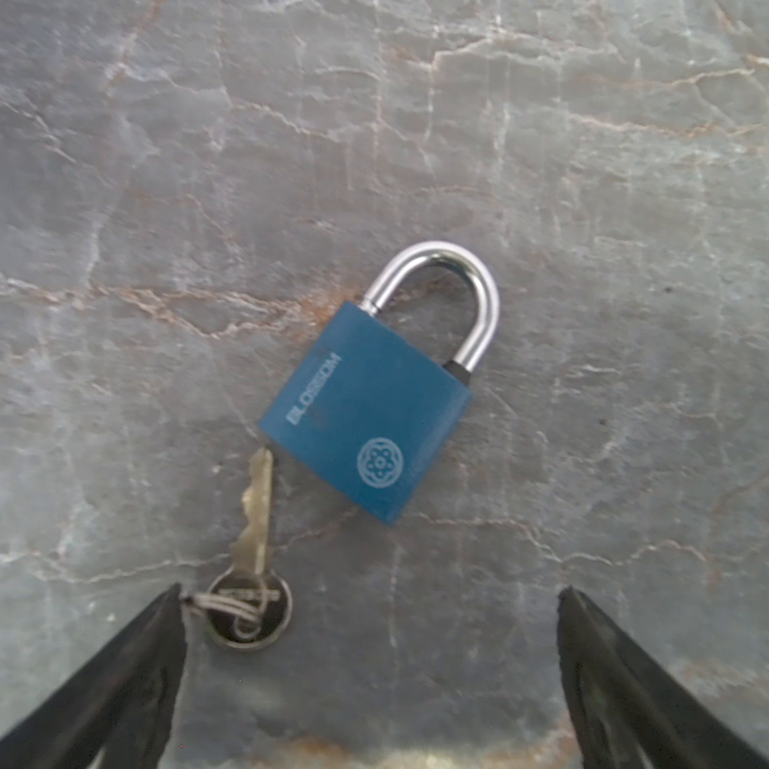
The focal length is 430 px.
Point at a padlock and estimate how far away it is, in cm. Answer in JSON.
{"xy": [365, 412], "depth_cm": 9.6}
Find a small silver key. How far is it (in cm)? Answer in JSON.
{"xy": [250, 583], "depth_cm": 10.4}
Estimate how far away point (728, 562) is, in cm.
11.0
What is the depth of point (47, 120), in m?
0.117
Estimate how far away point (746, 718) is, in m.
0.105
